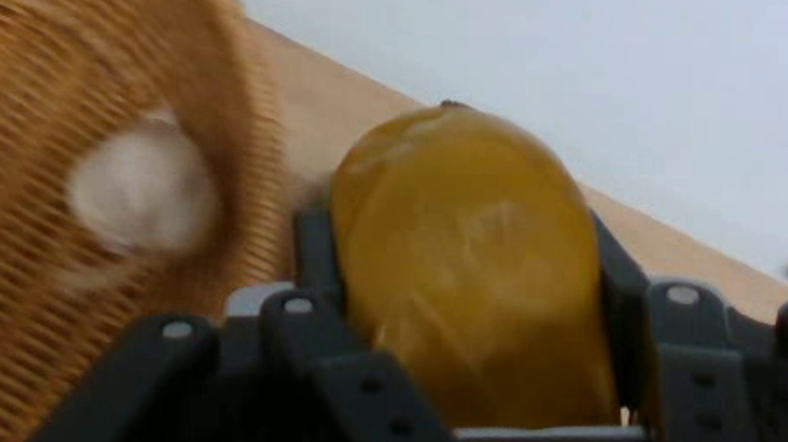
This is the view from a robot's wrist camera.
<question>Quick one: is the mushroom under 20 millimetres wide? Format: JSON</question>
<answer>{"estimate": false}</answer>
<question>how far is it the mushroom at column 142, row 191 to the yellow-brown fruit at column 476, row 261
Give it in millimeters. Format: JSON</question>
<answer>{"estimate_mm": 177}</answer>
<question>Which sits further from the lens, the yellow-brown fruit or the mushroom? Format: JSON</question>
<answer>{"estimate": "mushroom"}</answer>
